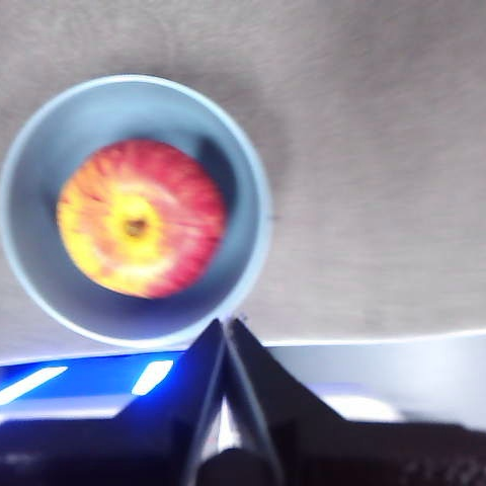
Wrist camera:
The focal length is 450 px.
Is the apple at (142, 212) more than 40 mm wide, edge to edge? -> Yes.
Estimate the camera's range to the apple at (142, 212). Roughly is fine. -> 201 mm.
